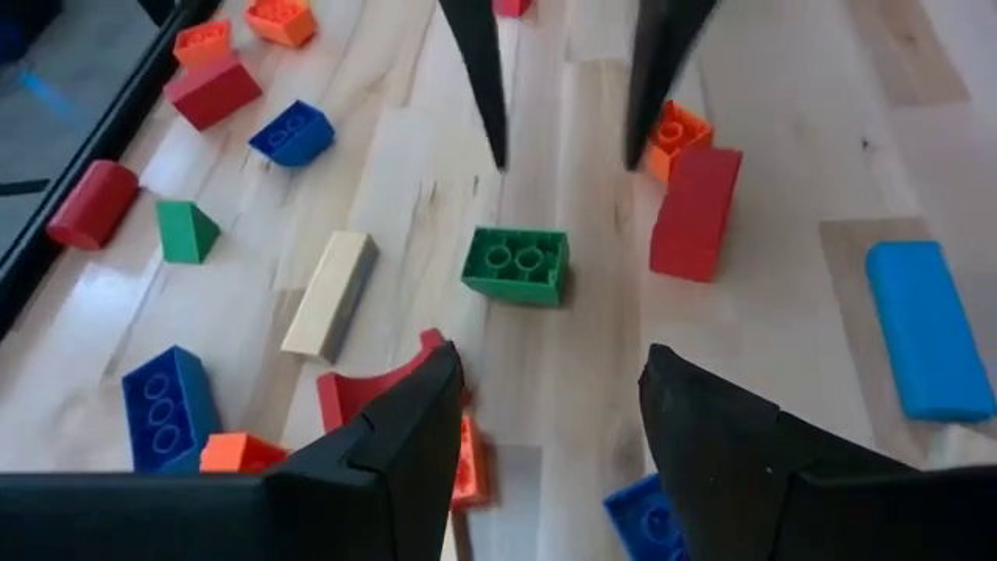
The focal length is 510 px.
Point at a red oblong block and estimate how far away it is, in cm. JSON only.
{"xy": [84, 223], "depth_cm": 33.8}
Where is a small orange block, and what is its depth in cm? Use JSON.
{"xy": [683, 131], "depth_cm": 26.9}
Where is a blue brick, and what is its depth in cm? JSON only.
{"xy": [172, 412], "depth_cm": 24.4}
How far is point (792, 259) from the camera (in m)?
0.240
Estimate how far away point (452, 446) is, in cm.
9.1
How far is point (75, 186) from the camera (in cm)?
37.0
